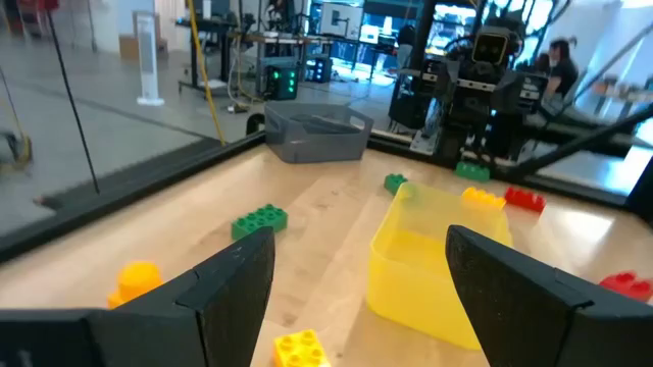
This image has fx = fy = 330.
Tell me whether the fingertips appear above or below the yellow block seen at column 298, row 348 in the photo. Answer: Above
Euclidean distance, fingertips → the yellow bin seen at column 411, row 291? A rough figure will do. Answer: 183mm
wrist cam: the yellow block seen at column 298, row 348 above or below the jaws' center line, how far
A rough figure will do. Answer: Down by 132mm
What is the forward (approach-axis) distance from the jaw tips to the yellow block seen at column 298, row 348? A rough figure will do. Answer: 84mm
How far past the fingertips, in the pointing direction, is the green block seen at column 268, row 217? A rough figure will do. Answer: 253mm
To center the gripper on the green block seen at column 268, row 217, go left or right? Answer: Left
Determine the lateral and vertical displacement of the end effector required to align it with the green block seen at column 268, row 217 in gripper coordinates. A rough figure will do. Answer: Left by 81mm; down by 110mm
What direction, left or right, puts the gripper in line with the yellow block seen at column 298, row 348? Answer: Left
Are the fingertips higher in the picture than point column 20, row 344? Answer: Yes
